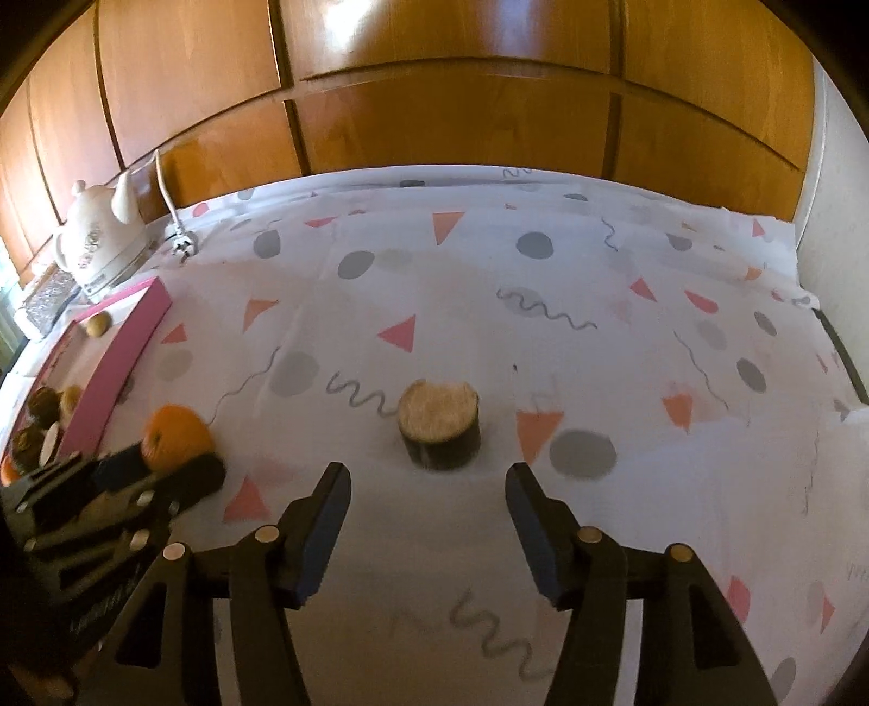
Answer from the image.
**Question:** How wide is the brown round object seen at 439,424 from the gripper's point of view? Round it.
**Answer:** 0.03 m

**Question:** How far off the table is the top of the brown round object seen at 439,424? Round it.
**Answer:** 0.02 m

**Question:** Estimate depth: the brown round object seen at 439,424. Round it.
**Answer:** 0.13 m

